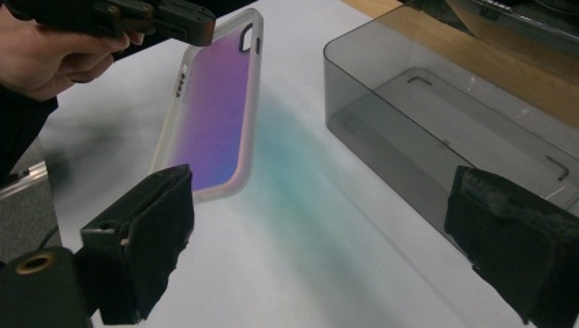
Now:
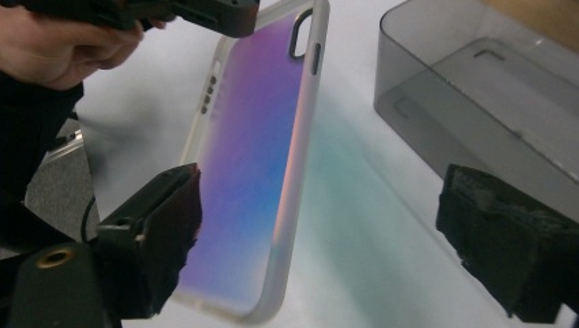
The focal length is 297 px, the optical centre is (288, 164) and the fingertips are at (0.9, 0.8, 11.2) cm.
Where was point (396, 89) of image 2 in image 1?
[345, 109]
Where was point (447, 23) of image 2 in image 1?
[381, 54]
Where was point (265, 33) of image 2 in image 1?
[220, 43]
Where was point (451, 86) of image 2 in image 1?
[391, 106]
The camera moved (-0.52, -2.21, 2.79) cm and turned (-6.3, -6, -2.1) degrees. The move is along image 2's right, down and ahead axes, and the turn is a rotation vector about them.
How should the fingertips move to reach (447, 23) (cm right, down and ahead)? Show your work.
Same point in image 1: (381, 54)
Lens distortion: small
Corrected for the turn = (381, 54) rotated by (6.3, 6, 2.1) degrees = (427, 14)
Shift in x = 427 - 447 = -20 px
Pixels from centre = 427 - 288 = 139 px
Depth = (focal length * move right - pixels from centre * move ahead) / shift = (297 * (-0.52) - 139 * 2.79) / (-20) = (-154.44 - 387.81) / (-20) = -542.25 / (-20) = 27.1 cm
Right of the camera ≈ 14.7 cm
Down from the camera ≈ -13.0 cm
From the fingertips = (right, down, depth) - fingertips = (14.7, -13.0, 27.1) - (0.9, 0.8, 11.2) = (13.8, -13.8, 15.9) cm
Would closing now pinch that exact spot? no
